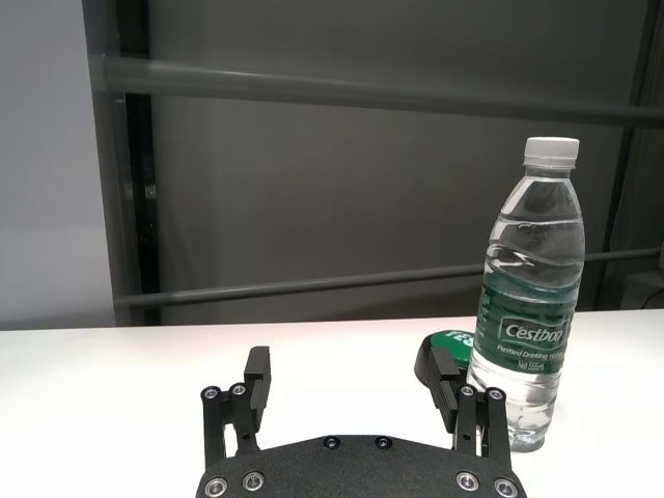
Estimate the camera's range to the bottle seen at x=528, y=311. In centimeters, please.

27.5

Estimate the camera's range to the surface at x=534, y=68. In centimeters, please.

102.1

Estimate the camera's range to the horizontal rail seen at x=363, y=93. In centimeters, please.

67.4

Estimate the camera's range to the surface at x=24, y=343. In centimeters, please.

42.5

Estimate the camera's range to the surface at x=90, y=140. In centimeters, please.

44.4

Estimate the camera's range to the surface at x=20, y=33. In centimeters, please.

40.0

